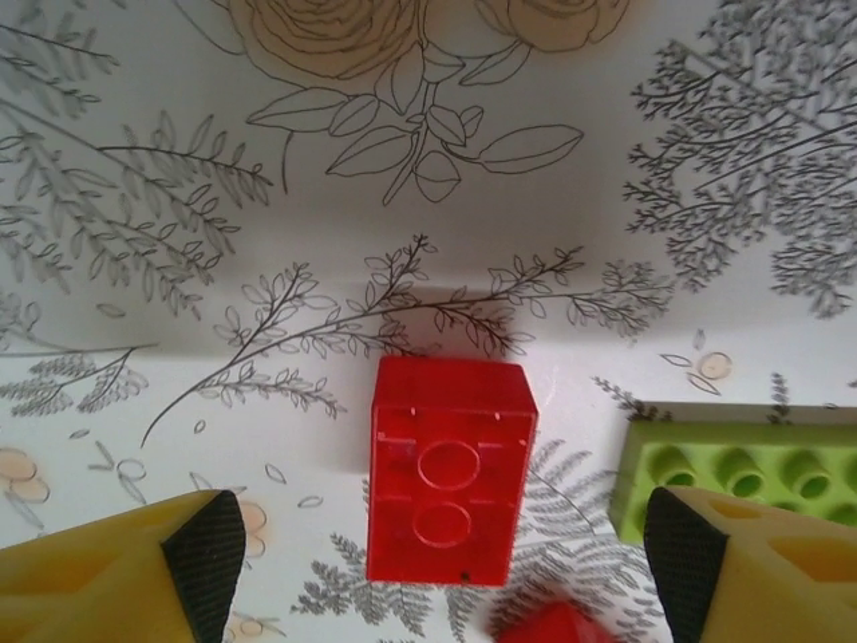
* **true width of the red lego at (450, 490):** 3.2 cm
* **the red lego at (450, 490) estimated length:** 5.0 cm
* **point-to-point distance the light green lego at (737, 476)–the counter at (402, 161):** 10.1 cm
* **the light green lego at (737, 476) observed depth:** 11.7 cm
* **depth reading for the red lego at (450, 490):** 10.8 cm
